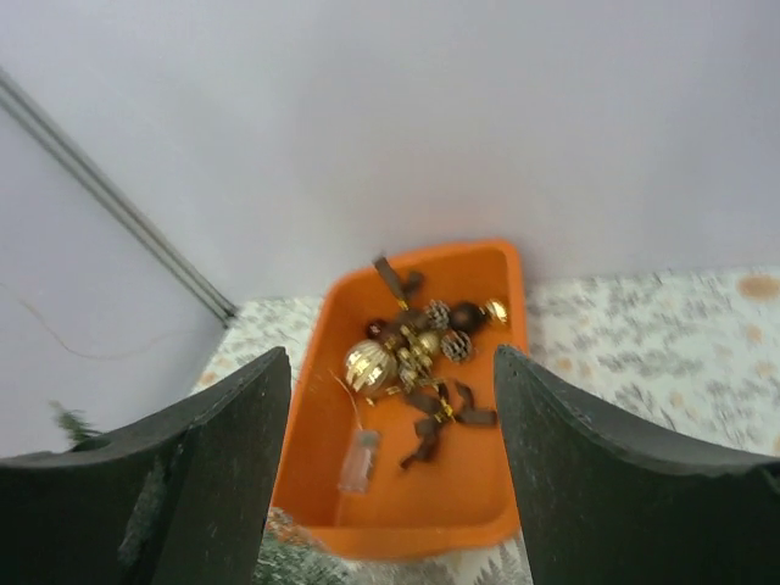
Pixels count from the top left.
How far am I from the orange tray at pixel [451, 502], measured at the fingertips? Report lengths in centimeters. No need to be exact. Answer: 43 cm
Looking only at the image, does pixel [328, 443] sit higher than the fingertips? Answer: no
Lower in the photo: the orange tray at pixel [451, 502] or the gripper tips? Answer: the orange tray at pixel [451, 502]
